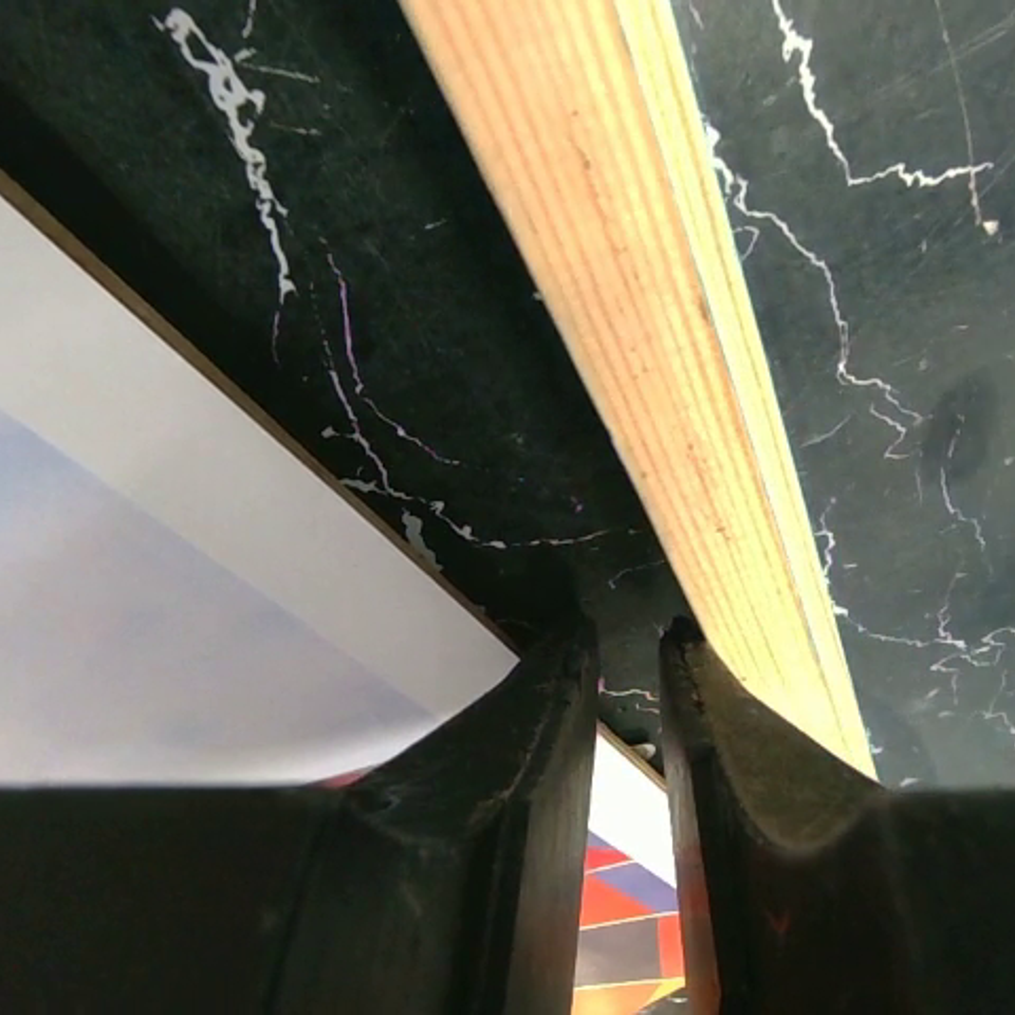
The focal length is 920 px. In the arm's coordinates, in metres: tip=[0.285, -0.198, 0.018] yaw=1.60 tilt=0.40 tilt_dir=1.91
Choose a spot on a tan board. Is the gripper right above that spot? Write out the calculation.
Tan board: pixel (559, 72)
Where the gripper would land: (620, 617)
Error right in the picture ≈ -0.007 m
Error up in the picture ≈ 0.087 m
Picture right, in the arm's axes = (cos(yaw), sin(yaw)) = (cos(1.60), sin(1.60)) = (-0.029, 1.000)
Picture up, in the arm's axes = (-sin(yaw), cos(yaw)) = (-1.000, -0.029)
Move = error right × picture right + error up × picture up = -0.007 × (-0.029, 1.000) + 0.087 × (-1.000, -0.029) = (-0.087, -0.010) m
Target = tip + move = (0.285, -0.198) + (-0.087, -0.010) = (0.198, -0.208) m
Length of the move = √((-0.087)² + (-0.010)²) = 0.088 m
Lined up (within 0.02 m)? 0.088 ≥ 0.02, so no
